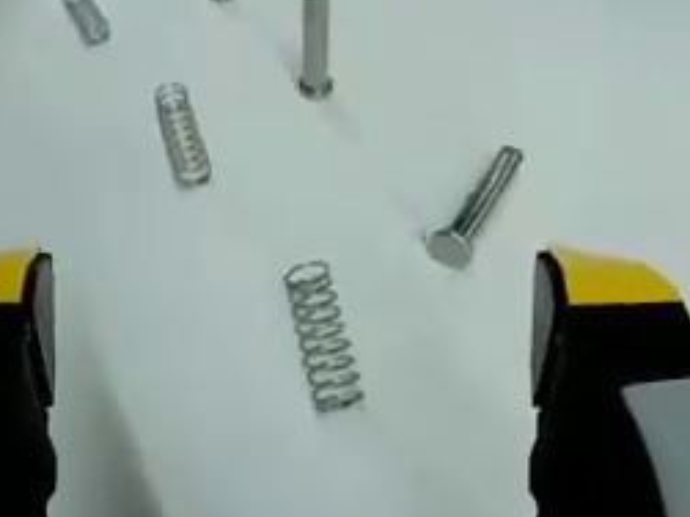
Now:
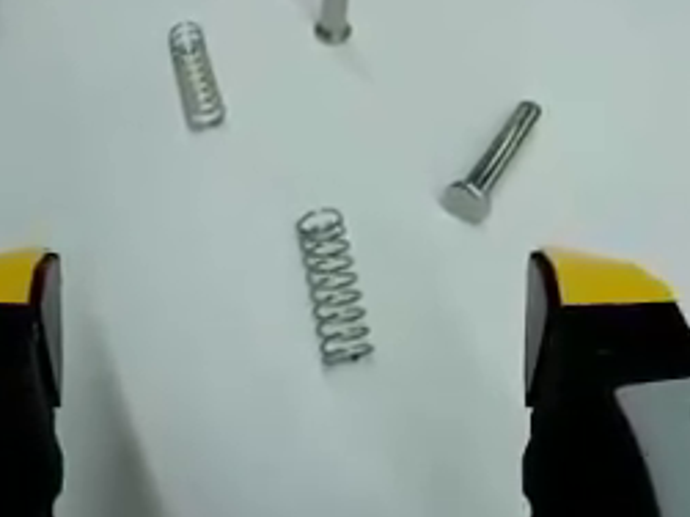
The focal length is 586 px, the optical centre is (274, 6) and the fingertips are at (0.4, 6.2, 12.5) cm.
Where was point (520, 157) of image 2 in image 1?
[503, 203]
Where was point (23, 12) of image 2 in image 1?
[10, 72]
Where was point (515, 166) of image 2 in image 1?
[498, 212]
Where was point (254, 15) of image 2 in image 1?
[238, 71]
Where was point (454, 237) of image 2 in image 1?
[440, 283]
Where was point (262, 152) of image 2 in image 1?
[249, 207]
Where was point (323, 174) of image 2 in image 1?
[308, 227]
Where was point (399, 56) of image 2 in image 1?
[383, 105]
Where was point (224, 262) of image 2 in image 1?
[215, 314]
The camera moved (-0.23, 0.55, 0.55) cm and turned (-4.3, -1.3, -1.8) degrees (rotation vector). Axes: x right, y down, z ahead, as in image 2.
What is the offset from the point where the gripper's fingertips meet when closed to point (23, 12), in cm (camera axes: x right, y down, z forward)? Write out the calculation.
In image 1: (10, 72)
Lens distortion: too large to triangulate
Depth ≈ 28.8 cm
Right of the camera ≈ -13.2 cm
Down from the camera ≈ 0.3 cm
From the fingertips = (right, down, depth) - fingertips = (-13.2, 0.3, 28.8) - (0.4, 6.2, 12.5) = (-13.6, -5.9, 16.3) cm
Is that point where the fingertips would close? no
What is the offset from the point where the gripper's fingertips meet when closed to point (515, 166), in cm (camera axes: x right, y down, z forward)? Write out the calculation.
In image 1: (498, 212)
Lens distortion: noticeable, but triangulation still works here
Without the rotation = (498, 212) rotated by (4.3, 1.3, 1.8) degrees = (502, 172)
Shift in x = 502 - 515 = -13 px
Pixels from centre = 502 - 274 = 228 px
Depth = (focal length * move right - pixels from centre * move ahead) / shift = (586 * (-0.23) - 228 * 0.55) / (-13) = (-134.78 - 125.4) / (-13) = -260.18 / (-13) = 20.0 cm
Right of the camera ≈ 9.0 cm
Down from the camera ≈ 6.0 cm
From the fingertips = (right, down, depth) - fingertips = (9.0, 6.0, 20.0) - (0.4, 6.2, 12.5) = (8.6, -0.2, 7.5) cm
Is that point where the fingertips would close? no
